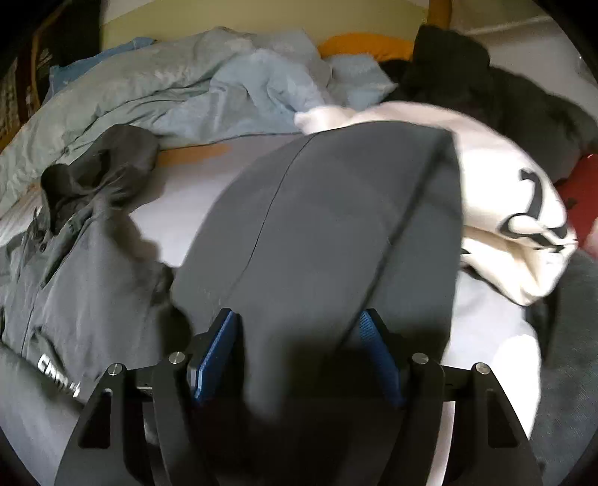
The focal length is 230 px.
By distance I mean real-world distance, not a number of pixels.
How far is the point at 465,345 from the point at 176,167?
388mm

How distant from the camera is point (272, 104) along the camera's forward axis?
14.45 inches

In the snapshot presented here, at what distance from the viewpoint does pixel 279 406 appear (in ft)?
0.274

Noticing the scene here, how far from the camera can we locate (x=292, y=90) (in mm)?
332

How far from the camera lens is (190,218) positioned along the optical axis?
0.682ft

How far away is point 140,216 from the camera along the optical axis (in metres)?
0.211

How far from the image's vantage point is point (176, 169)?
0.282 m

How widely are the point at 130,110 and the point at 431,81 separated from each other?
25.66 inches

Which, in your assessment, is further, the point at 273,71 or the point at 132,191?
the point at 273,71

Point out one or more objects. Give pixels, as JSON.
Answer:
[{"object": "sleeve", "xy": [317, 224]}]

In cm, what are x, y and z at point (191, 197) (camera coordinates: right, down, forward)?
(-12.0, -6.2, 23.4)

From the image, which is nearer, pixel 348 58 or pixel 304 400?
pixel 304 400

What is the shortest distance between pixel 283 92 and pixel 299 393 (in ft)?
1.432

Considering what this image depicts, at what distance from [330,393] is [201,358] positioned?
2.19 inches

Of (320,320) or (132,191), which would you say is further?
(132,191)

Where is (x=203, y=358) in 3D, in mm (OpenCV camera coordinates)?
(-33, 37, 69)

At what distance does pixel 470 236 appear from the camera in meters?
0.144

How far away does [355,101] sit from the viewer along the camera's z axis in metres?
0.380
